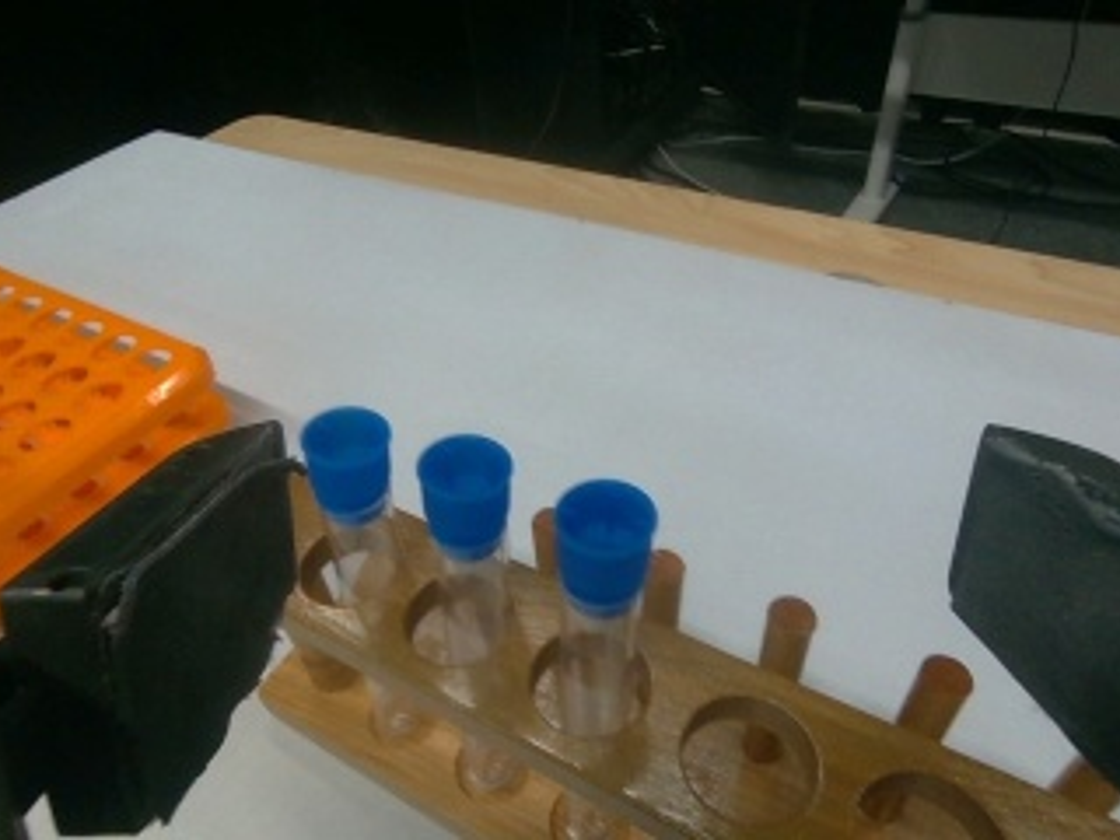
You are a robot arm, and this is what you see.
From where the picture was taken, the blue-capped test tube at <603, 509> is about 4.8 inches away.
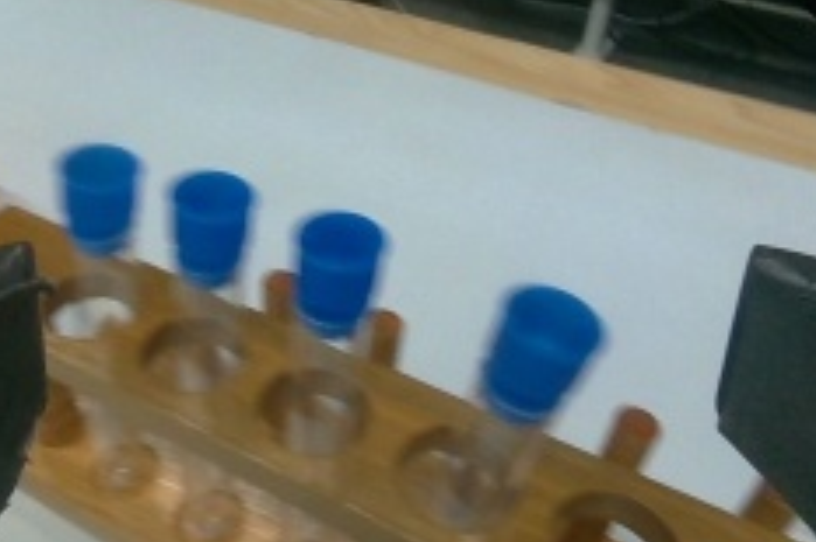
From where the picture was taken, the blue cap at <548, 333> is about 4.5 inches away.
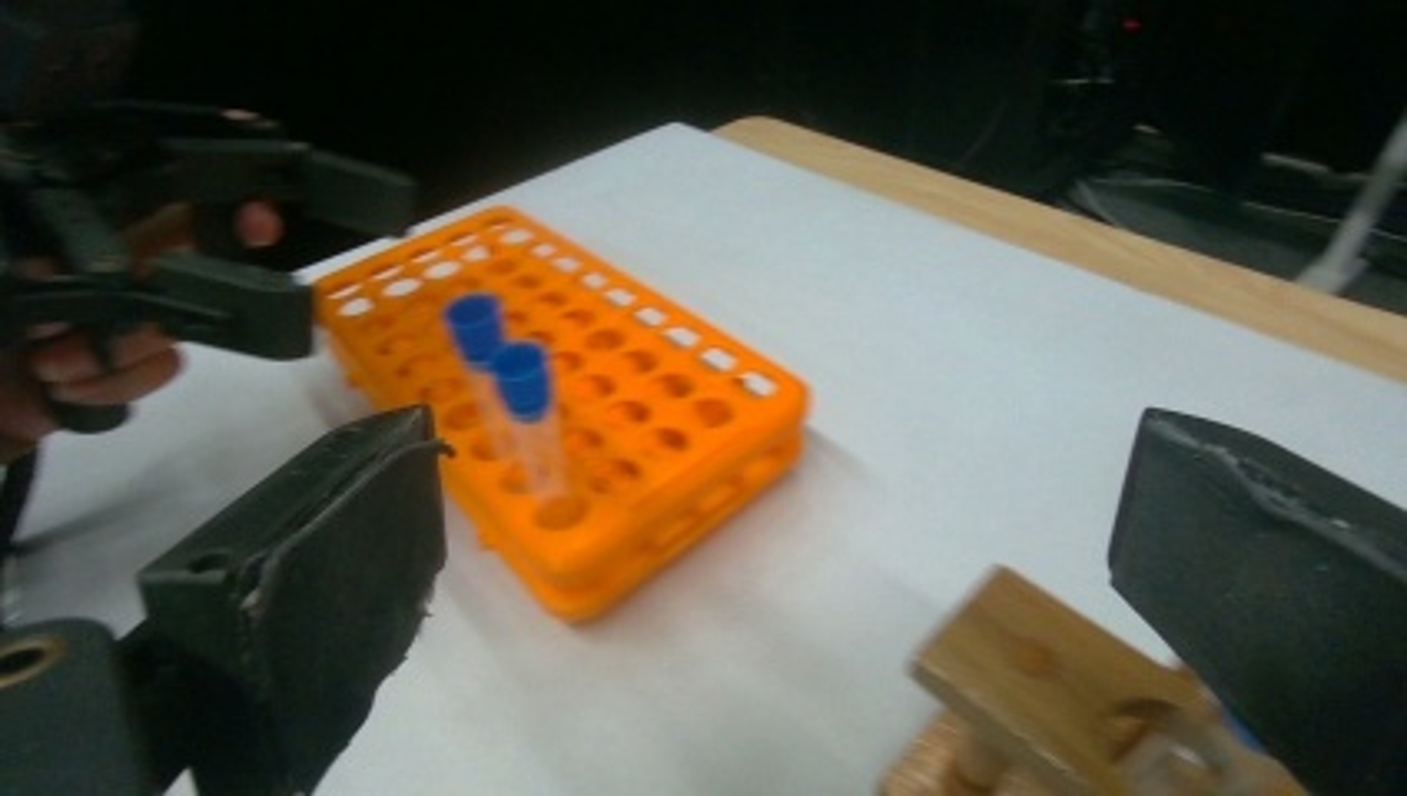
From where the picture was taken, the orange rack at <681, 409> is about 10.7 inches away.
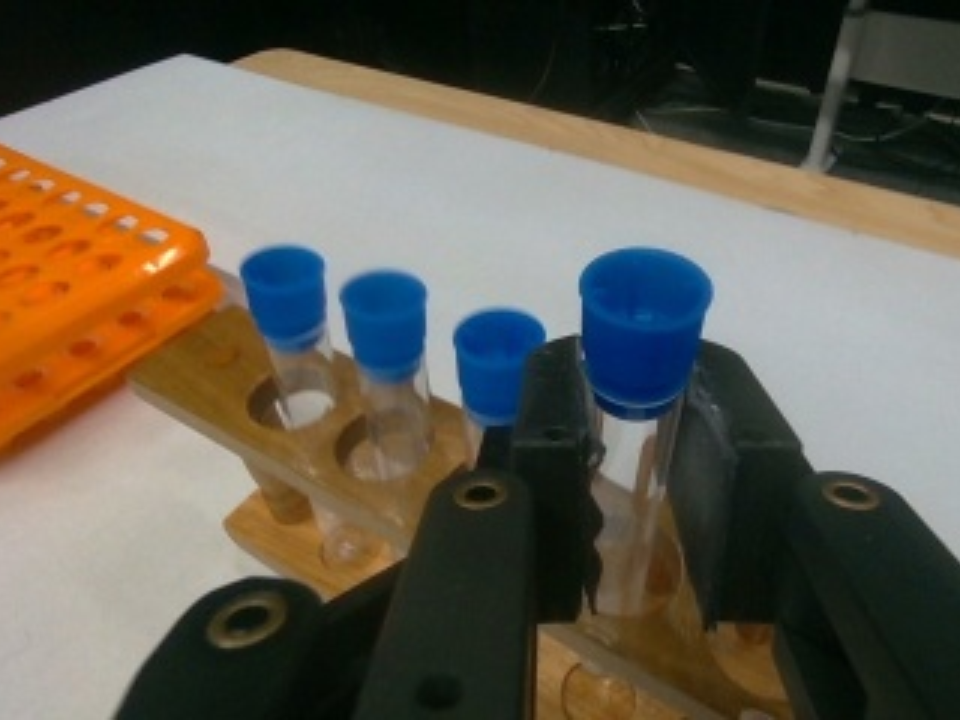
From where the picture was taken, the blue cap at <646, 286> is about 3.0 inches away.
